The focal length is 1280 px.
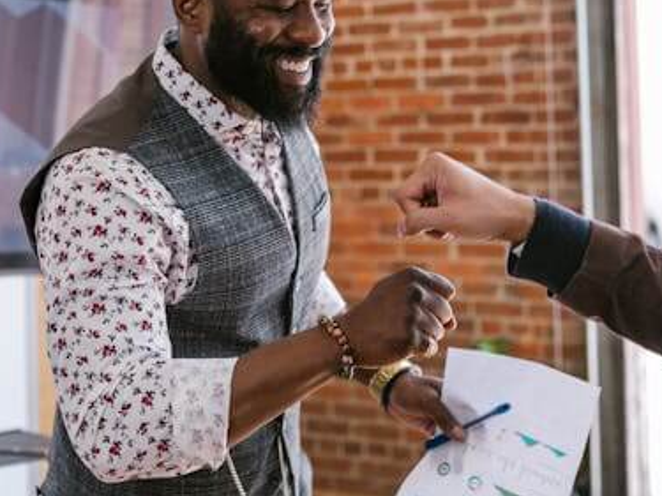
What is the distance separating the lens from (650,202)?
14.9 feet

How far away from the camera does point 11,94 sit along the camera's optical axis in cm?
356

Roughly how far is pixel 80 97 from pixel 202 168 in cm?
211

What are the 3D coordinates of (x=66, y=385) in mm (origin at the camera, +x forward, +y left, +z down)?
(1521, 305, 159)

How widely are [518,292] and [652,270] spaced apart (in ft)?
9.28

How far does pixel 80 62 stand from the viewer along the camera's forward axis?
368 cm

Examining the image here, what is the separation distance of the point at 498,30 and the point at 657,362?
1353mm

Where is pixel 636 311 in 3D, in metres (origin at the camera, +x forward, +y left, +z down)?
(1.75, -0.42, 0.09)

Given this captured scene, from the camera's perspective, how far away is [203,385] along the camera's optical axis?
1.45 meters

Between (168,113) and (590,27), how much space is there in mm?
3011

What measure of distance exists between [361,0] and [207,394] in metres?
3.63

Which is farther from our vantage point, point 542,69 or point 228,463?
point 542,69

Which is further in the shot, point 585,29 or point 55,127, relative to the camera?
point 585,29

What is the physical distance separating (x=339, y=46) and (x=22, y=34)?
168 cm

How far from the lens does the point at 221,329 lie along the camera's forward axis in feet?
5.56

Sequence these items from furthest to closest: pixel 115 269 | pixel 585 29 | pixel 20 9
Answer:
pixel 585 29 → pixel 20 9 → pixel 115 269

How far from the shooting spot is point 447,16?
15.3 feet

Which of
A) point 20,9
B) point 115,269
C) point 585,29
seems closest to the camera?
point 115,269

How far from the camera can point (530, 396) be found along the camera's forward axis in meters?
1.61

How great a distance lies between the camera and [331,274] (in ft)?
16.7

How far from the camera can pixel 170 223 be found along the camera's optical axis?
5.18 feet

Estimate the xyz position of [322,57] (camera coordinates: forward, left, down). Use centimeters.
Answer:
(183, 1, -27)

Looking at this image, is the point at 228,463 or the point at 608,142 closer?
the point at 228,463
